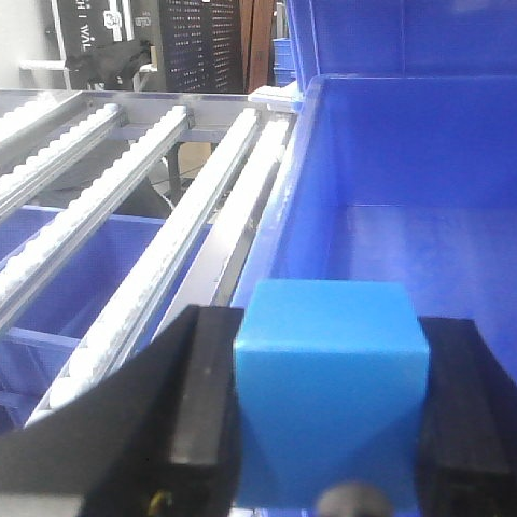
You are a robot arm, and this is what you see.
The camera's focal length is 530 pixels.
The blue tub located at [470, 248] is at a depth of 59.5cm.
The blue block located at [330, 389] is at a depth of 8.9cm.
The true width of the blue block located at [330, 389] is 3.1cm.
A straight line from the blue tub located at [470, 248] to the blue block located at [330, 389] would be 53.4cm long.
